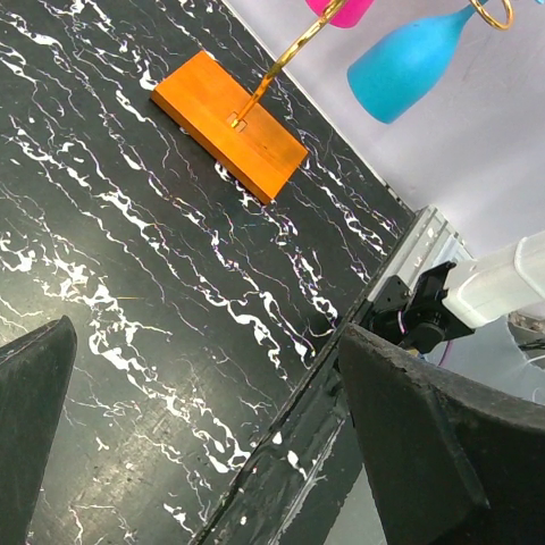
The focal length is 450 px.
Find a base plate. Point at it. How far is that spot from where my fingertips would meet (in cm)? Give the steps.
Where the fingertips would meet: pixel (204, 332), depth ≈ 14.9 cm
Base plate: pixel (201, 97), depth ≈ 59.7 cm
Ahead = object depth − fingertip depth = 59.7 − 14.9 = 44.8 cm
Right of the fingertips ≈ -0.9 cm
Down from the fingertips ≈ -25.9 cm
Straight-line distance = √(ahead² + right² + down²) = √(44.8² + (-0.9)² + (-25.9)²) = 51.8 cm
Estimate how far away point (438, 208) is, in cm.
77.5
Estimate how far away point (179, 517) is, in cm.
43.6
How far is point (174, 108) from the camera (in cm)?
57.4
